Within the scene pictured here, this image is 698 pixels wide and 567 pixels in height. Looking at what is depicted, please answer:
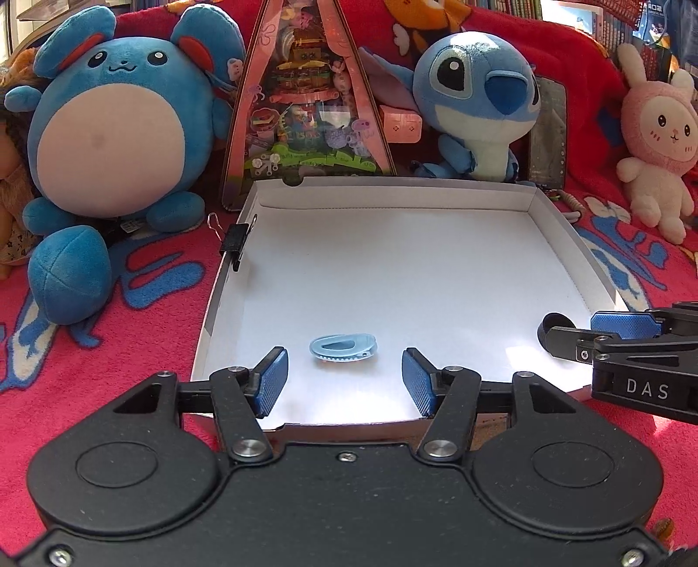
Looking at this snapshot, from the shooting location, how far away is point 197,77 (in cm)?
23.3

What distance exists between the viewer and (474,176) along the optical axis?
1.008ft

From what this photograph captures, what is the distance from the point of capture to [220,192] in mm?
299

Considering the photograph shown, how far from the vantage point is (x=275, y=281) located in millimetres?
237

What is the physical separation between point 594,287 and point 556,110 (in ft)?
0.90

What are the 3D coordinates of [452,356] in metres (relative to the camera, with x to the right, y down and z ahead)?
(0.068, 0.053, 0.198)

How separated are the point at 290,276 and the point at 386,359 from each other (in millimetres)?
96

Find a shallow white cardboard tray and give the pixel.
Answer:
[392, 261]

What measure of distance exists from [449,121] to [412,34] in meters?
0.13

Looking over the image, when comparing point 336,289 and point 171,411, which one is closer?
point 171,411

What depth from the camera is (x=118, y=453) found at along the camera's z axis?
0.157 ft

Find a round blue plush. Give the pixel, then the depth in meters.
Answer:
[109,148], 0.197 meters

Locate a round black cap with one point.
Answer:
(553,321)

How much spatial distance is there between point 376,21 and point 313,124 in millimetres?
163

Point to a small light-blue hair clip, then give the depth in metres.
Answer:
[343,347], 0.190 metres

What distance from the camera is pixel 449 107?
266 mm

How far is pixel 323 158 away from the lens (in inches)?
11.37

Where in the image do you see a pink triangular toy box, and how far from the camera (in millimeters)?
[305,109], 267 millimeters

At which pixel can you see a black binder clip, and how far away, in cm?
[235,242], 22.0 cm

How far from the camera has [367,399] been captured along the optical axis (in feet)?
0.58

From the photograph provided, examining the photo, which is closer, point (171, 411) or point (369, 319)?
point (171, 411)

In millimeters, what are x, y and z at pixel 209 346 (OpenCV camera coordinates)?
(-77, 40, 167)

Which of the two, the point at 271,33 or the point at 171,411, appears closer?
the point at 171,411
